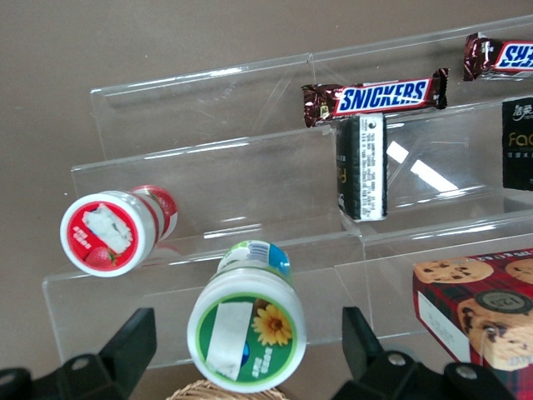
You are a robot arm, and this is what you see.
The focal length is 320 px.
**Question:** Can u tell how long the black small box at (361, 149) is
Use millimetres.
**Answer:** 76 mm

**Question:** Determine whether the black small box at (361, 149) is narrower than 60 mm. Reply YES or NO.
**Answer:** YES

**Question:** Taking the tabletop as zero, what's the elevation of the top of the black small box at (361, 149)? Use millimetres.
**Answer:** 143 mm

